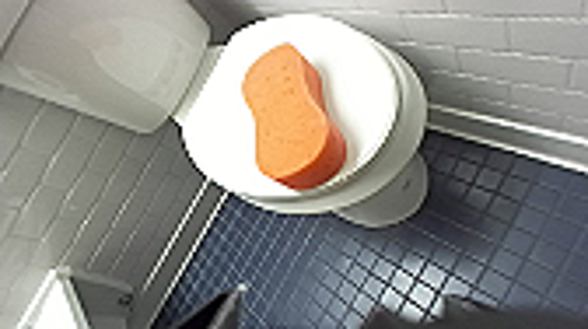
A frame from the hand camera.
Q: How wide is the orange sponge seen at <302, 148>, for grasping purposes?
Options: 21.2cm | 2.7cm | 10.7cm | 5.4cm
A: 10.7cm
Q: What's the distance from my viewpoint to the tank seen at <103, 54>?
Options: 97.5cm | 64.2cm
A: 64.2cm
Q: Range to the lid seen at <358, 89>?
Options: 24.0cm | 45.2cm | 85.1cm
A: 45.2cm
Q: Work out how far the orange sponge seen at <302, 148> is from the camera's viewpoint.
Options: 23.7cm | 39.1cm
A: 39.1cm
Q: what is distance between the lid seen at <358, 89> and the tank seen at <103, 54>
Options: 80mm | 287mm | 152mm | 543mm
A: 543mm
